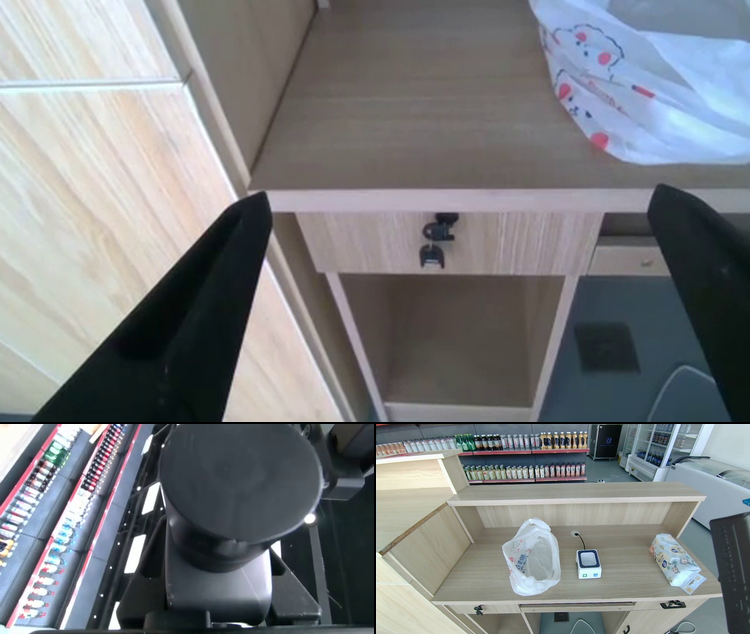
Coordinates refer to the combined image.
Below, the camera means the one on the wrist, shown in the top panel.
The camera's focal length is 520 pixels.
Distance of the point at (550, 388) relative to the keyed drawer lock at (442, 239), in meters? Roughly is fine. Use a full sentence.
The keyed drawer lock at (442, 239) and the point at (550, 388) are 0.68 m apart.
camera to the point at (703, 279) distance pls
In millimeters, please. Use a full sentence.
The point at (703, 279) is at a depth of 103 mm.
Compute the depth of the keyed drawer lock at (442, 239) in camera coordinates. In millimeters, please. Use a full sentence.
The estimated depth of the keyed drawer lock at (442, 239) from the camera is 477 mm.
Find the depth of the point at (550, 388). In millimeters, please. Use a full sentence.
From the viewpoint of this photo, the point at (550, 388) is 1001 mm away.
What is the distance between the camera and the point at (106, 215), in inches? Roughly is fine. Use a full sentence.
The depth of the point at (106, 215) is 20 in.
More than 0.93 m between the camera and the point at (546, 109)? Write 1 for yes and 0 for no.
0
